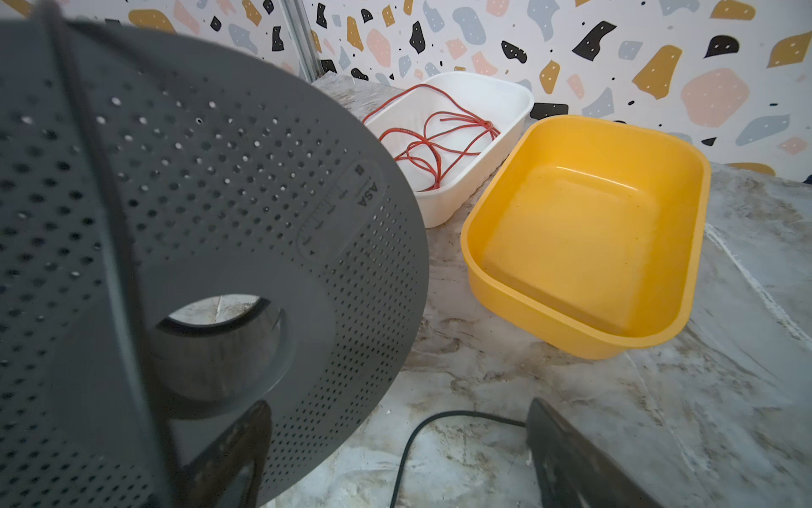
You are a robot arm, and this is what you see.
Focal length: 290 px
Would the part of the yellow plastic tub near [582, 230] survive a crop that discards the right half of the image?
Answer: No
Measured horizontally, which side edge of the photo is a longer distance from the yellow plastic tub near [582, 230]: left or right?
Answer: Left
